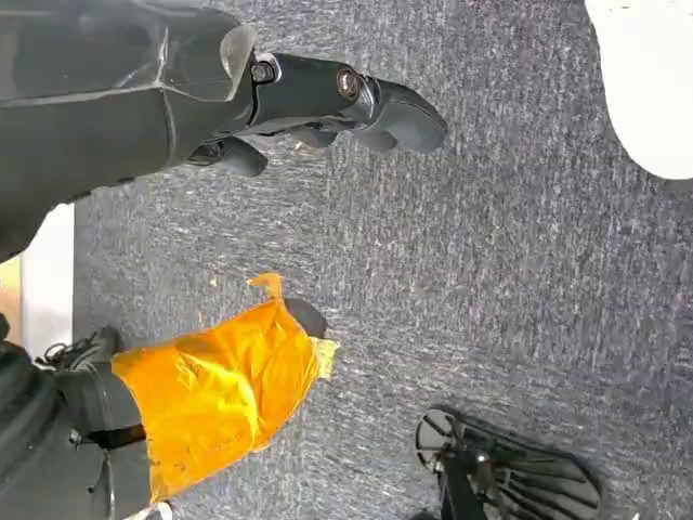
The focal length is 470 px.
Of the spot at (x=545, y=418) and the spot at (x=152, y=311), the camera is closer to the spot at (x=545, y=418).
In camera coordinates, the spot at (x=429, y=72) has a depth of 636 millimetres.
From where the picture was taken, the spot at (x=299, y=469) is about 835 millimetres away.
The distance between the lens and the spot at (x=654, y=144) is 473 millimetres.
